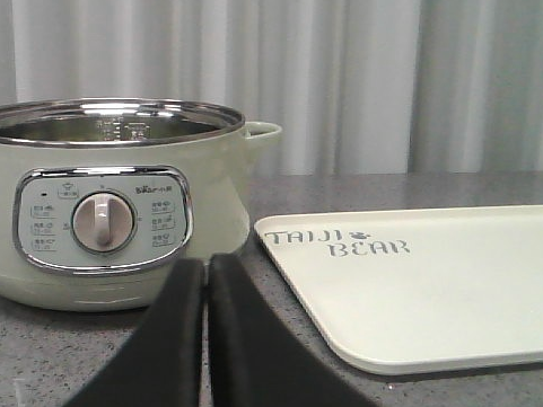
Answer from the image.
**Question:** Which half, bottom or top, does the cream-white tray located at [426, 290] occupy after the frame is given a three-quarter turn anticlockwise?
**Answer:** bottom

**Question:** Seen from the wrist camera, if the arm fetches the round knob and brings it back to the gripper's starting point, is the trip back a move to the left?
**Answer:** no

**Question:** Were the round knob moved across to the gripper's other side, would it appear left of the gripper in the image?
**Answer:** no

